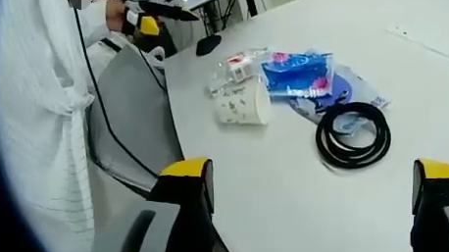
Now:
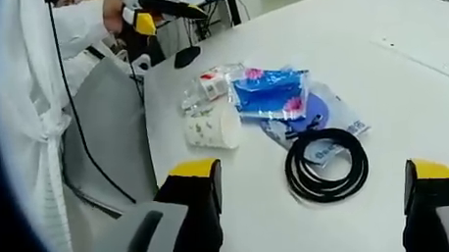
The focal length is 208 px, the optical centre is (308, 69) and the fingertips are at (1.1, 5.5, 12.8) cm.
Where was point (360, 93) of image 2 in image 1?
[378, 74]
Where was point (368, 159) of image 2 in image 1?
[390, 130]
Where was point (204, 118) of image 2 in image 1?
[237, 95]
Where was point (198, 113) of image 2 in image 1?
[230, 92]
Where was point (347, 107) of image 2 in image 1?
[368, 85]
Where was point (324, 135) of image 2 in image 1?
[350, 109]
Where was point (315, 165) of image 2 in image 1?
[343, 135]
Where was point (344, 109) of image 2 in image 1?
[365, 87]
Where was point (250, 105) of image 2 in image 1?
[278, 85]
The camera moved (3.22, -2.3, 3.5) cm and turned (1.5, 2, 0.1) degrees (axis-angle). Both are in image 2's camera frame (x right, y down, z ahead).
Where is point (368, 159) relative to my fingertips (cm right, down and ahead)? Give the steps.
Same point in image 1: (390, 130)
Lens distortion: too large to triangulate
Depth ≈ 26.4 cm
Right of the camera ≈ 8.4 cm
Down from the camera ≈ 12.6 cm
From the fingertips = (right, down, depth) - fingertips = (8.4, 12.6, 26.4) - (1.1, 5.5, 12.8) = (7.3, 7.1, 13.6) cm
Between the fingers? no
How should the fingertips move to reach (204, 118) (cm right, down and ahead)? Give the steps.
Same point in image 1: (237, 95)
Lens distortion: too large to triangulate
Depth ≈ 28.1 cm
Right of the camera ≈ -15.8 cm
Down from the camera ≈ 7.4 cm
From the fingertips = (right, down, depth) - fingertips = (-15.8, 7.4, 28.1) - (1.1, 5.5, 12.8) = (-16.9, 1.9, 15.3) cm
Between the fingers? no
